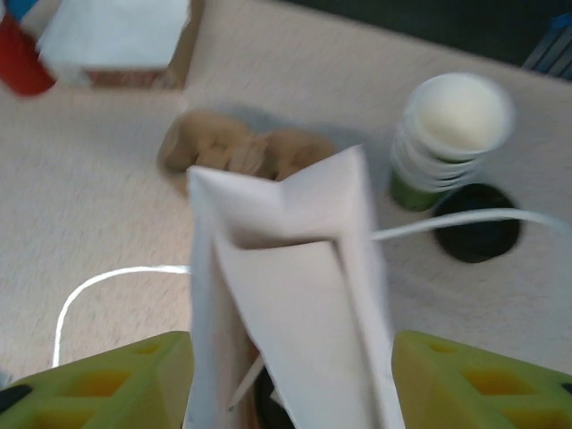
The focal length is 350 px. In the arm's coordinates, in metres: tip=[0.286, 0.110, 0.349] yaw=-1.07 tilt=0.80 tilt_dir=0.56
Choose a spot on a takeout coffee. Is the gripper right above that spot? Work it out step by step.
Takeout coffee: pixel (261, 407)
Spot straight below the gripper: (311, 342)
Error right in the picture: about -0.043 m
Error up in the picture: about -0.051 m
Picture right, in the arm's axes = (cos(yaw), sin(yaw)) = (cos(-1.07), sin(-1.07)) = (0.480, -0.877)
Picture up, in the arm's axes = (-sin(yaw), cos(yaw)) = (0.877, 0.480)
Move = error right * picture right + error up * picture up = -0.043 * (0.480, -0.877) + (-0.051) * (0.877, 0.480) = (-0.065, 0.013) m
New position = tip + move = (0.286, 0.110) + (-0.065, 0.013) = (0.221, 0.123) m
Distance to move = sqrt((-0.065)^2 + 0.013^2) = 0.066 m
Lined up (within 0.02 m)? 0.066 >= 0.02, so no
